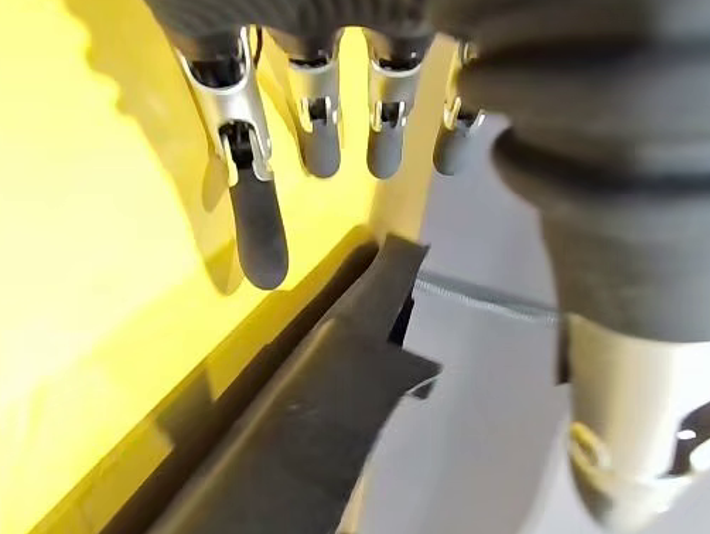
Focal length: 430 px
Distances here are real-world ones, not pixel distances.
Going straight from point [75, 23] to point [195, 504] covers 124 mm.
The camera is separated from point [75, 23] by 102 mm.
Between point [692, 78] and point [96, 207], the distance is 105 mm.
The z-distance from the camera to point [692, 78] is 43 mm.
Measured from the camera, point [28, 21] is 97 mm away.
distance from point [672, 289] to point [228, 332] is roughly 127 mm
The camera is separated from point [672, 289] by 58 mm.
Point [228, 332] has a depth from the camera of 147 mm.
